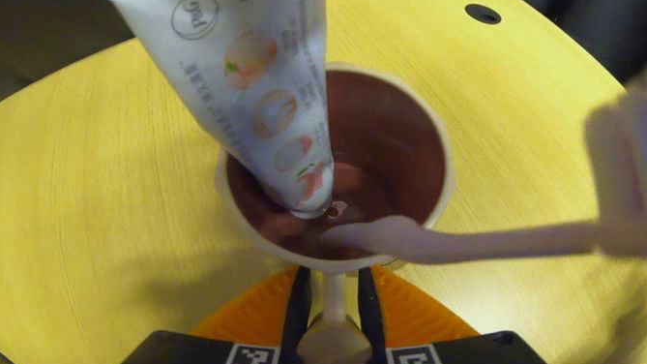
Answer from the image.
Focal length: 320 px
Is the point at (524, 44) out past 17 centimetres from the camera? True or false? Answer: True.
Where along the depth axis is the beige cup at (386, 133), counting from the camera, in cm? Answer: 14.8 centimetres.
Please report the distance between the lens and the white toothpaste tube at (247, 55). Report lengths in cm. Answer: 6.0 centimetres.
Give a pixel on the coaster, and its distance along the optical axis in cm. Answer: No coaster visible.
